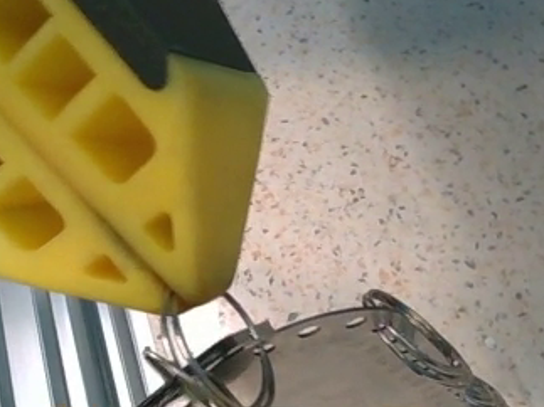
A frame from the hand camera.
Camera distance of pixel (172, 197)?
1. 9.5 centimetres
2. 4.3 centimetres
3. 6.4 centimetres
4. 2.9 centimetres
1.

Quick sanity check: pixel (425, 145) more than 21 centimetres out from the camera?
1. Yes
2. No
1.

If I drew a straight line from pixel (172, 197) to pixel (95, 175), how long would it be?
1.2 centimetres

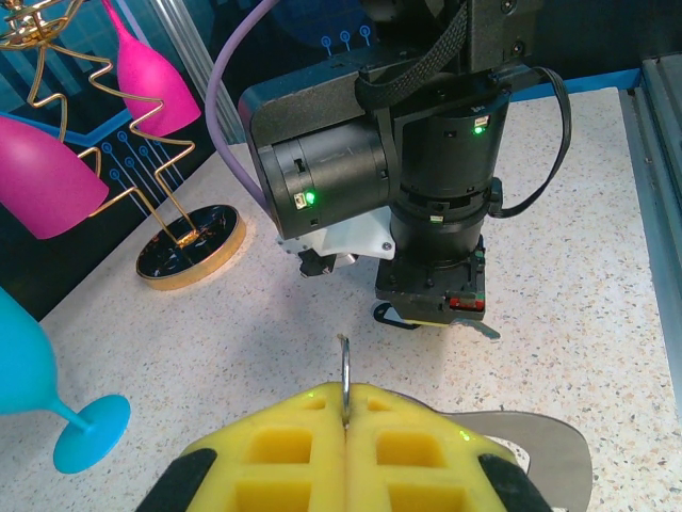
Camera distance of pixel (221, 34)?
1. 30.9 centimetres
2. 48.8 centimetres
3. 77.0 centimetres
3.

Quick sanity check: pixel (434, 25) more than 10 centimetres out from the camera?
1. Yes
2. No
1.

If I drew a straight line from pixel (221, 34) to pixel (517, 399), how long would it be?
1. 11.1 centimetres
2. 40.9 centimetres
3. 21.3 centimetres
4. 78.6 centimetres
4.

